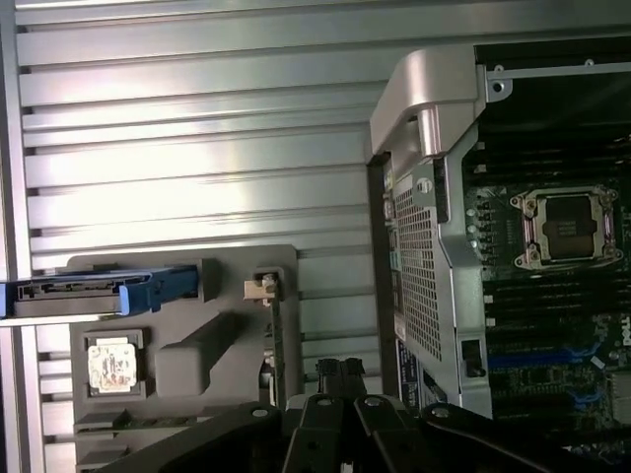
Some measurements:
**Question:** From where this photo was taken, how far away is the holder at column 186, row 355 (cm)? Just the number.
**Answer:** 23

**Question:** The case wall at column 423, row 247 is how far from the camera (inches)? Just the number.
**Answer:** 10

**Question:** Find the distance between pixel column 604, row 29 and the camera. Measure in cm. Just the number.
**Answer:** 37

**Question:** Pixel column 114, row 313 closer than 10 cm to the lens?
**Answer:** No

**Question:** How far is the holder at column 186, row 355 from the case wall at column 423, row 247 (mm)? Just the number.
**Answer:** 159

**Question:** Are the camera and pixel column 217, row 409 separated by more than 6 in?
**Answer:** Yes

